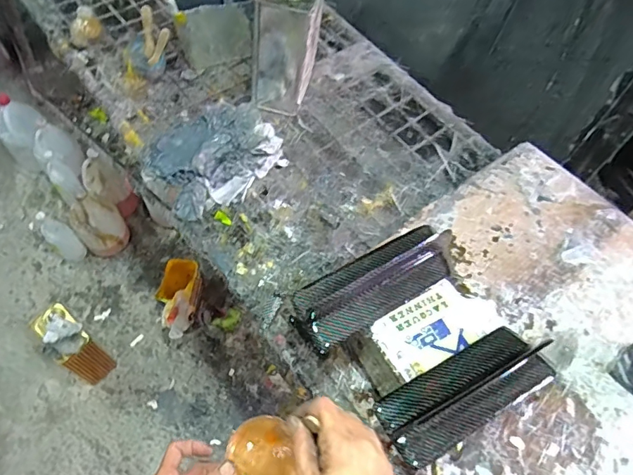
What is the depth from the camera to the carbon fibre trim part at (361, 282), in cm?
69.0
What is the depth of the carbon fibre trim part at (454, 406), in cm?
61.2
